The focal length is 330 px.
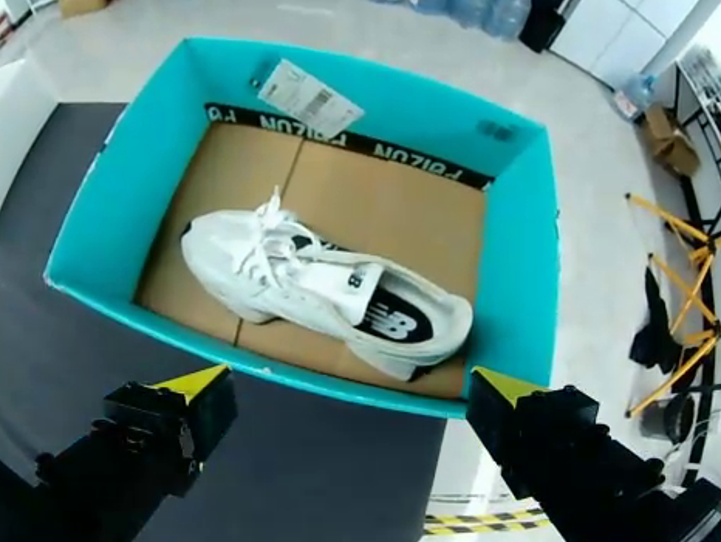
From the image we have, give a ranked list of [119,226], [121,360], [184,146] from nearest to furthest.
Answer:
[119,226], [121,360], [184,146]

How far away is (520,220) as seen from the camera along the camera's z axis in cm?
30.5

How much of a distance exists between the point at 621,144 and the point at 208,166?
2.543m

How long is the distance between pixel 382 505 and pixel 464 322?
237 millimetres

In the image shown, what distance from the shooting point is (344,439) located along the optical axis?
31.7cm

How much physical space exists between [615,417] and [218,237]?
5.892 feet

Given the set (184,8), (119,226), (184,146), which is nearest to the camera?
(119,226)

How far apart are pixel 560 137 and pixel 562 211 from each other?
54.1 centimetres

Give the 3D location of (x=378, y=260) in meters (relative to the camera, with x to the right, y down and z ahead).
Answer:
(0.015, -0.008, 0.270)

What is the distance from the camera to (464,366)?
345 mm

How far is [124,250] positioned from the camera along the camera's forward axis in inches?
10.97

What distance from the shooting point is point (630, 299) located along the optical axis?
1313 millimetres

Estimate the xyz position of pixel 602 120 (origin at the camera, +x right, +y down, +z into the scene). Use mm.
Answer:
(1757, -1058, 1696)

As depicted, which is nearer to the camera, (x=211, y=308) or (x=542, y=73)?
(x=211, y=308)

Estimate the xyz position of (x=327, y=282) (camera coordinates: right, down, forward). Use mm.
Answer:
(-26, 9, 255)

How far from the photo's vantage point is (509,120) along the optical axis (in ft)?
0.928

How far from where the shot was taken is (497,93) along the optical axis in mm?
1563

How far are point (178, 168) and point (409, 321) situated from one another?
1.068 ft

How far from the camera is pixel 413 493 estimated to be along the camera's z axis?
0.308 meters

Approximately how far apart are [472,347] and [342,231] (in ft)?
0.650

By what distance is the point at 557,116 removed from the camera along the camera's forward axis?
159.8cm

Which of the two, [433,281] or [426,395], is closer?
[426,395]
